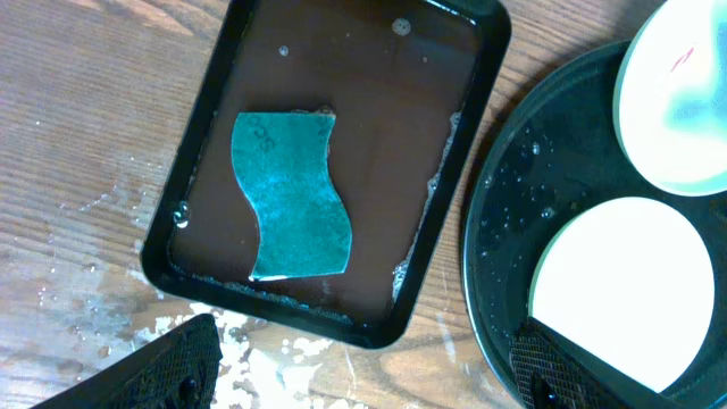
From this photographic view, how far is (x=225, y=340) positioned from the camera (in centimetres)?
28.2

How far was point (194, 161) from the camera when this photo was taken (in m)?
0.26

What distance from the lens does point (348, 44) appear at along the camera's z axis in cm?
27.7

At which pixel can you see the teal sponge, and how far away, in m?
(290, 193), 0.277 m

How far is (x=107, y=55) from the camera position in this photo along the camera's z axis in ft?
0.83

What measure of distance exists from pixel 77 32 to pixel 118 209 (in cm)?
12.4

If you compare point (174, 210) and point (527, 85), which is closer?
point (174, 210)

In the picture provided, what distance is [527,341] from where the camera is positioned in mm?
88

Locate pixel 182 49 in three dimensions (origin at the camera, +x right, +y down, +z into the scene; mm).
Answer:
(-133, -112, 263)

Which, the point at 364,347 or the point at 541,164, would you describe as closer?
the point at 364,347

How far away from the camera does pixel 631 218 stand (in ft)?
1.06

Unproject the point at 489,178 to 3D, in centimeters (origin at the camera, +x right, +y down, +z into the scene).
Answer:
(10.0, -2.2, 30.5)

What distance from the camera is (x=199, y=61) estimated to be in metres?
0.27

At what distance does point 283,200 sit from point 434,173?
121 millimetres

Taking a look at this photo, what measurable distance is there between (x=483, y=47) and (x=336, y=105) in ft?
0.42

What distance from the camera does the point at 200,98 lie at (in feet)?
0.78

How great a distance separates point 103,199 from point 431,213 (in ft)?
0.79
